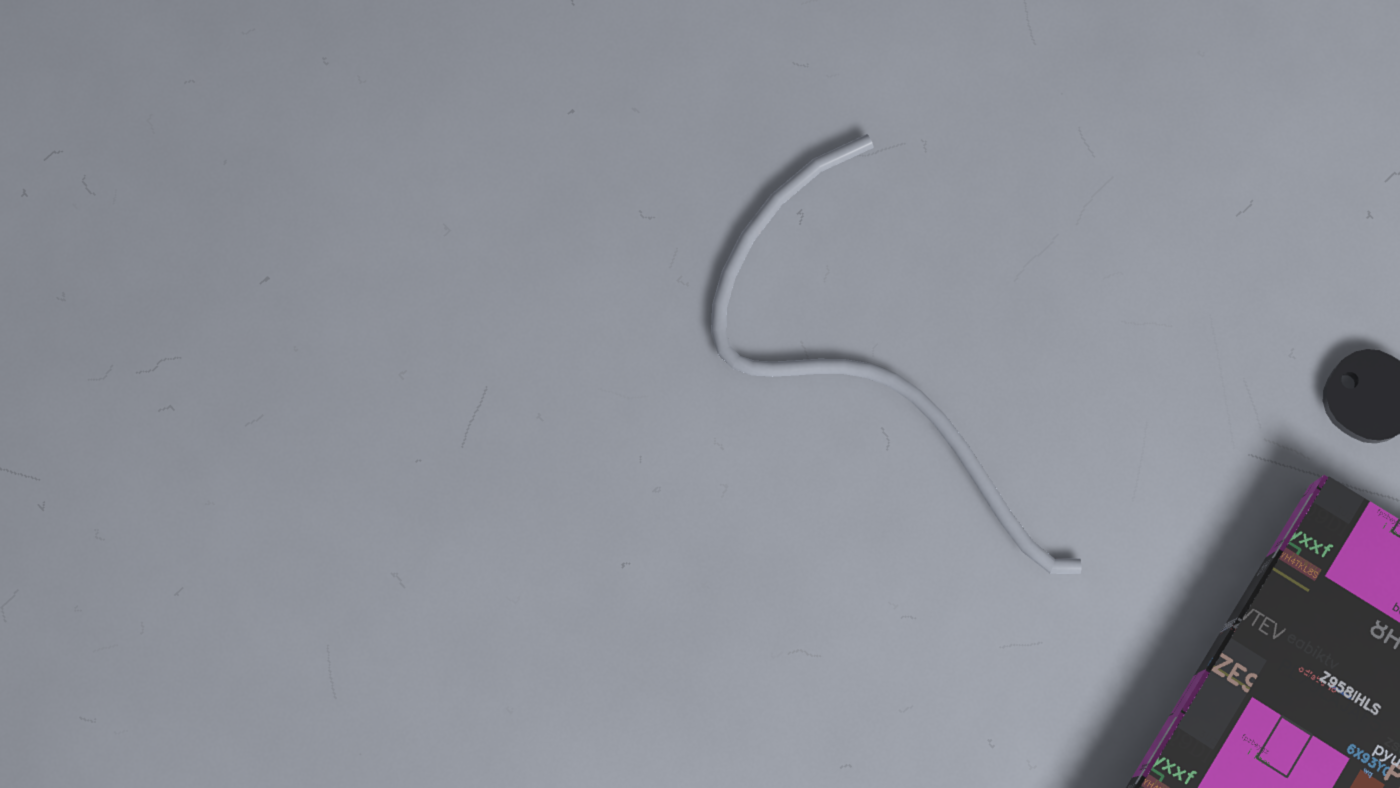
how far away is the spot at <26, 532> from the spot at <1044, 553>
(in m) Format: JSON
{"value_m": 0.235}

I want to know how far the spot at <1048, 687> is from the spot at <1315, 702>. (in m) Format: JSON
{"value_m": 0.058}

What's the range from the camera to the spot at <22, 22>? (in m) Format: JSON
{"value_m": 0.552}

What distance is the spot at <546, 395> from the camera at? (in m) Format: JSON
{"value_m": 0.530}

